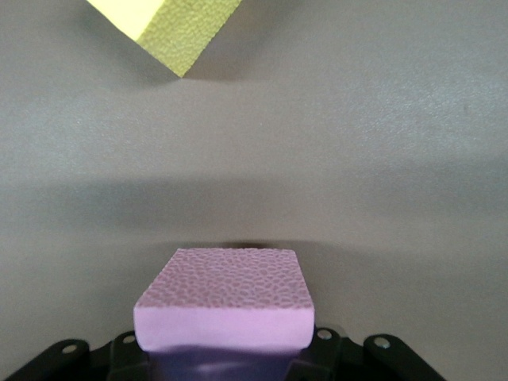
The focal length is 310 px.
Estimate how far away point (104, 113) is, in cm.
18.3
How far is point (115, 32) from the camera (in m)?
0.174
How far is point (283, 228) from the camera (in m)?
0.184
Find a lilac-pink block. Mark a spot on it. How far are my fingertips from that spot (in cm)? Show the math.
Where the fingertips would meet: pixel (235, 303), depth: about 16.4 cm
Lilac-pink block: pixel (235, 299), depth: about 10.4 cm
Forward = object depth - fingertip depth = 10.4 - 16.4 = -6.0 cm
Right of the fingertips: about 0.4 cm
Down from the fingertips: about -2.3 cm
Total distance = sqrt(forward^2 + right^2 + down^2) = sqrt((-6.0)^2 + 0.4^2 + (-2.3)^2) = 6.4 cm
